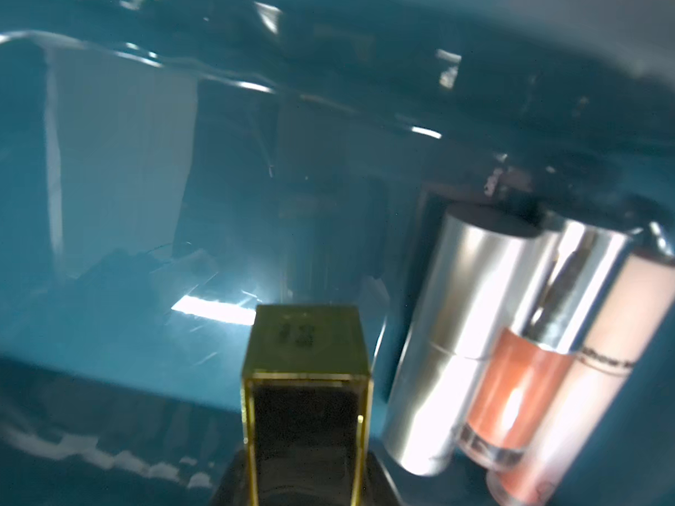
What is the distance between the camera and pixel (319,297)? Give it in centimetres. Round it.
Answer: 12 cm
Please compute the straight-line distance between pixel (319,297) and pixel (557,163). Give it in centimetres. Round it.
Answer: 7 cm
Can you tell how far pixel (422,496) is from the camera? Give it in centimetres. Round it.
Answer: 15 cm
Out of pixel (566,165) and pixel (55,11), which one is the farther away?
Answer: pixel (566,165)
